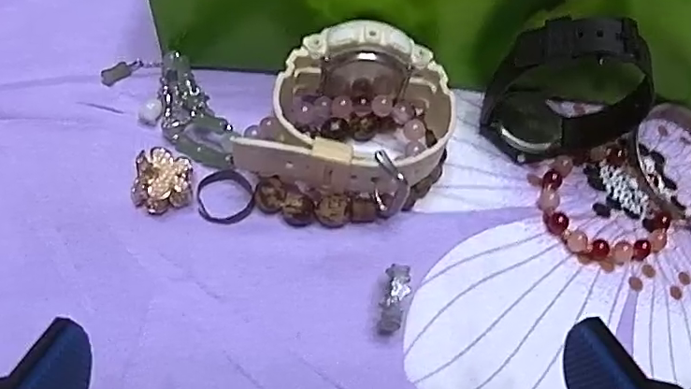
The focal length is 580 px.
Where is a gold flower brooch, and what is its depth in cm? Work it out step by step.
Position in the image: (161, 177)
Edge pixels: (159, 215), (167, 148)
Size in the image = √((167 - 159)² + (215 - 148)²) = 67 px
Actual size ≈ 2.4 cm
Depth = focal length × actual size / size in the image = 580 × 2.4 / 67 = 20.8 cm
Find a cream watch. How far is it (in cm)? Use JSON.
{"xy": [362, 116], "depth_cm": 21.9}
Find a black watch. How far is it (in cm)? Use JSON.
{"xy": [568, 97], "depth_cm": 24.1}
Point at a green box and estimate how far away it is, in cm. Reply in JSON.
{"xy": [418, 4], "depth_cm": 20.2}
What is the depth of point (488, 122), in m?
0.22
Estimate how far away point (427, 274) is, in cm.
19.5
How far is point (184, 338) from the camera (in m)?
0.18
